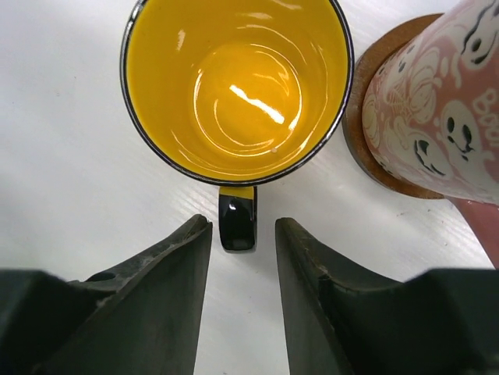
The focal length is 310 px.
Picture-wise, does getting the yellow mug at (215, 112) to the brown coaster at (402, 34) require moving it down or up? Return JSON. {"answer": "up"}
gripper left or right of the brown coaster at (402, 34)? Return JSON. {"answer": "left"}
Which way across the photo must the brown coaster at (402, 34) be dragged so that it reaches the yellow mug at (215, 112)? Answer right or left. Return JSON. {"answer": "left"}
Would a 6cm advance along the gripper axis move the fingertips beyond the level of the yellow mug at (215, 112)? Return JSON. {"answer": true}
